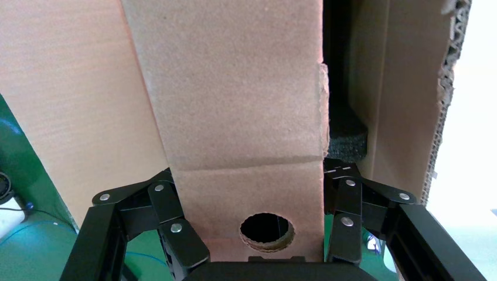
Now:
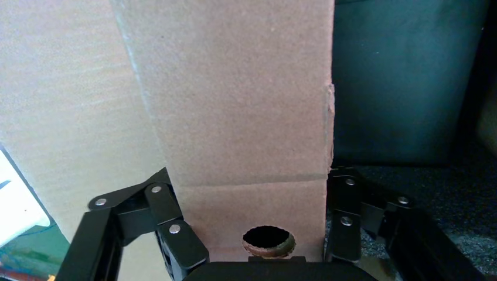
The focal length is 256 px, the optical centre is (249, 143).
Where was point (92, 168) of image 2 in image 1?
[75, 115]
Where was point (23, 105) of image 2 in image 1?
[28, 67]
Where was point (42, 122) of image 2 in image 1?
[40, 80]
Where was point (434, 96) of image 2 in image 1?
hidden
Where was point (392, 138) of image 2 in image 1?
hidden
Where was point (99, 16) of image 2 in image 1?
[83, 11]
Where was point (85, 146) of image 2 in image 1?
[70, 98]
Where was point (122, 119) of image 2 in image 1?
[96, 78]
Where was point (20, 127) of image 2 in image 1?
[24, 83]
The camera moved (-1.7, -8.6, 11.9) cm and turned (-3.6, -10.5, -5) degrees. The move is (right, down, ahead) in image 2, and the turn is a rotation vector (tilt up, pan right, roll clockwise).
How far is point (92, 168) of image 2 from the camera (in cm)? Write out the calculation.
In image 1: (75, 115)
Lens distortion: small
With the camera's turn undone = (75, 115) rotated by (3.6, 10.5, 5) degrees = (139, 90)
Disparity in y = 90 - 168 = -78 px
Pixels from centre = 90 - 143 = -53 px
Depth = (focal length * move down - pixels from centre * move ahead) / disparity = (256 * (-8.6) - (-53) * 11.9) / (-78) = (-2201.6 - (-630.7)) / (-78) = -1570.9 / (-78) = 20.1 cm
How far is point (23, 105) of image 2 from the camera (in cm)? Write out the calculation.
In image 1: (28, 67)
Lens distortion: small
With the camera's turn undone = (28, 67) rotated by (3.6, 10.5, 5) degrees = (103, 44)
Disparity in x = 103 - 23 = 80 px
Pixels from centre = 103 - 249 = -146 px
Depth = (focal length * move right - pixels from centre * move ahead) / disparity = (256 * (-1.7) - (-146) * 11.9) / 80 = (-435.2 - (-1737.4)) / 80 = 1302.2 / 80 = 16.3 cm
